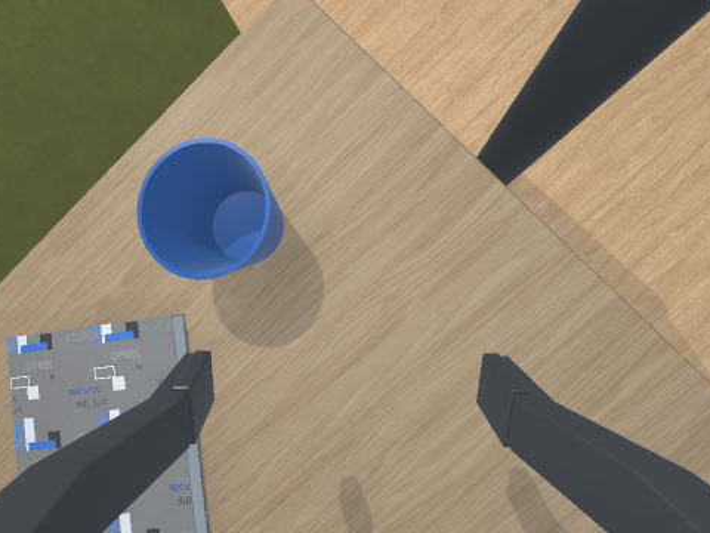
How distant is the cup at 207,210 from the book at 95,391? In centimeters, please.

16.8

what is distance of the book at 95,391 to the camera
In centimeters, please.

29.6

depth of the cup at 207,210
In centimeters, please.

30.1

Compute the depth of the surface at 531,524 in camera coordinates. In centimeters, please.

28.3

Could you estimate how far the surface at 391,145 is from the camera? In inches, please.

11.9

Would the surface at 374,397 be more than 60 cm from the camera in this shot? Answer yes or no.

no

